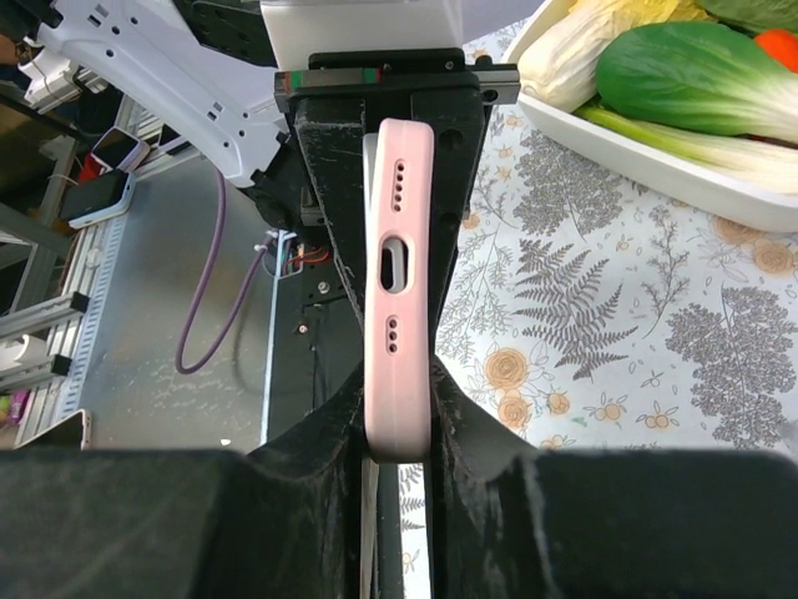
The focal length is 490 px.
Input: What's the actual width across the pink phone case at (397, 337)?
Output: 1.2 cm.
Input: How far away from the viewer does the pink phone case at (397, 337) sit?
Output: 9.5 cm.
Input: Determine the length of the pink phone case at (397, 337).
Output: 7.1 cm.
